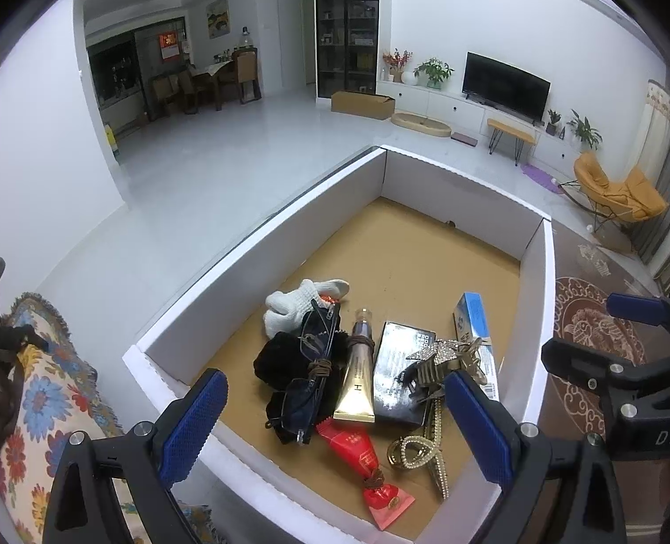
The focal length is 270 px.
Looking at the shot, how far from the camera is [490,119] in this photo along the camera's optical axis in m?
2.28

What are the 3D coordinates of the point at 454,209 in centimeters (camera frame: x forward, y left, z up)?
(42.2, -20.0, 10.9)

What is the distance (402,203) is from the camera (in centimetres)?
47.9

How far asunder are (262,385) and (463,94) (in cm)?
337.7

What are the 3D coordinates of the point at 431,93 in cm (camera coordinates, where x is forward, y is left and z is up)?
(251.2, -109.7, 208.2)

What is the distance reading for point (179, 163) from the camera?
2.11m

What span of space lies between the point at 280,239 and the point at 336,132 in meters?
2.51

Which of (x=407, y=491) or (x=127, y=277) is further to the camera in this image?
(x=127, y=277)

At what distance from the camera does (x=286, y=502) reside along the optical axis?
4.66 inches

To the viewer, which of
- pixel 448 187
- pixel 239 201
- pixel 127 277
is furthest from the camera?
pixel 239 201

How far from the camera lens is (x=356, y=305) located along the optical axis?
13.07 inches

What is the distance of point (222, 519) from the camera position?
0.17 meters

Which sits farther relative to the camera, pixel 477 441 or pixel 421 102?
pixel 421 102

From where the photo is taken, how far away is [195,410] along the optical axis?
0.07 m

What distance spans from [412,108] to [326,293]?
3304 millimetres

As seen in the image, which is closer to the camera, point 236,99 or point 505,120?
point 505,120

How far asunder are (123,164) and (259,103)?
6.854 ft

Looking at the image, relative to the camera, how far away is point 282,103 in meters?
3.29

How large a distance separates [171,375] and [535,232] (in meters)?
0.53

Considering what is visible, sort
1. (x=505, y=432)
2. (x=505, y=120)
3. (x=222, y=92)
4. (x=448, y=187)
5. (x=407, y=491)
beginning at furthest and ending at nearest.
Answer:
(x=222, y=92)
(x=505, y=120)
(x=448, y=187)
(x=407, y=491)
(x=505, y=432)

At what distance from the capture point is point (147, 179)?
6.421 feet

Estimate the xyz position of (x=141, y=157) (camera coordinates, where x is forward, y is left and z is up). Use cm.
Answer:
(232.6, 217.5, 136.9)

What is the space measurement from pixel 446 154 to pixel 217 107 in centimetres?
322.1
